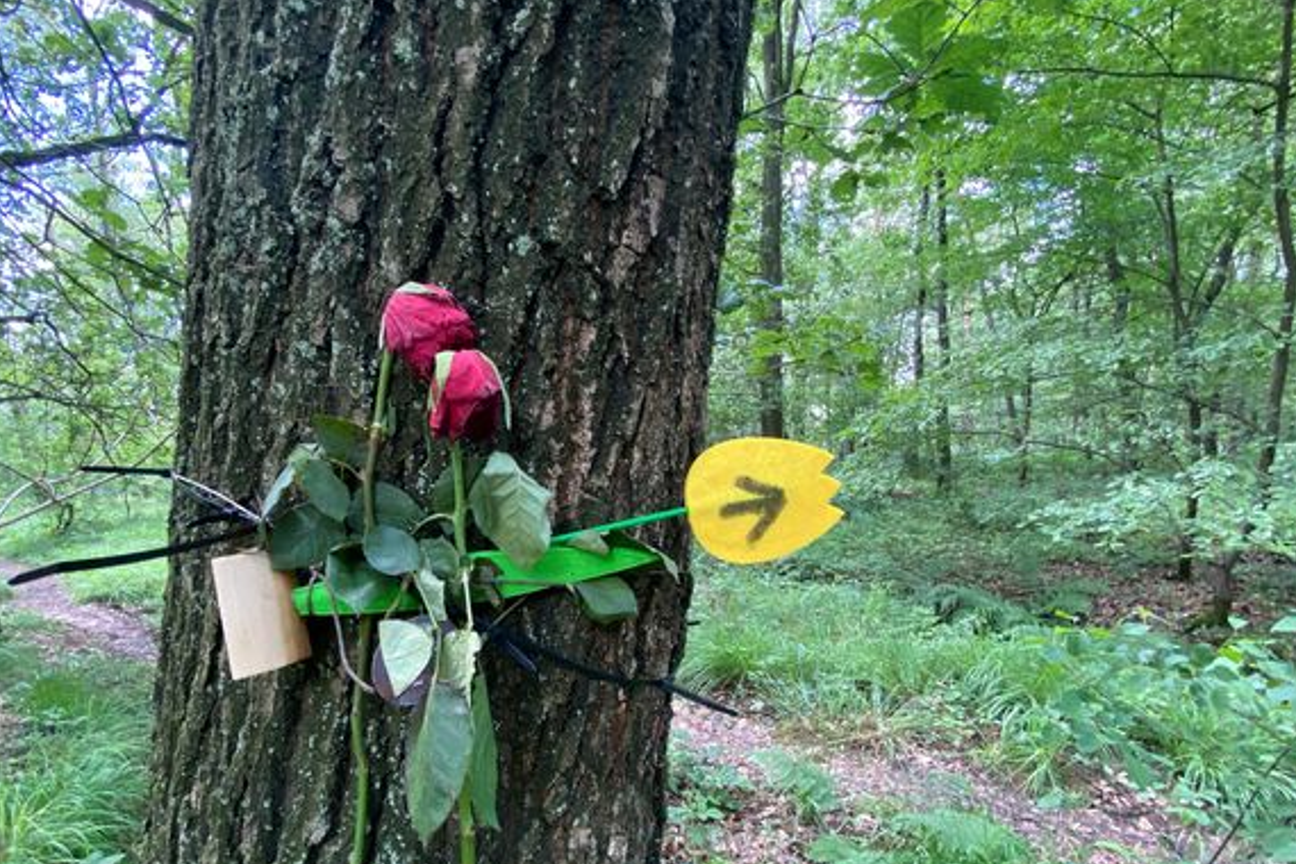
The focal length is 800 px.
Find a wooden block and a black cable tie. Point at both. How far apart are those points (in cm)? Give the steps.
Wooden block: pixel (258, 615), depth ≈ 49.2 cm
Black cable tie: pixel (601, 671), depth ≈ 52.6 cm
Gap in the image plane ≈ 21.5 cm
Depth gap = 52.6 - 49.2 = 3.4 cm
Straight-line distance = sqrt(gap in the image plane^2 + depth gap^2) = sqrt(21.5^2 + 3.4^2) = 21.8 cm
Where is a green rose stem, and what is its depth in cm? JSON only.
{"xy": [367, 649], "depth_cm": 49.3}
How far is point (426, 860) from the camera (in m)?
0.51
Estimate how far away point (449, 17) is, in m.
0.50
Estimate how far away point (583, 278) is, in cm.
51.9
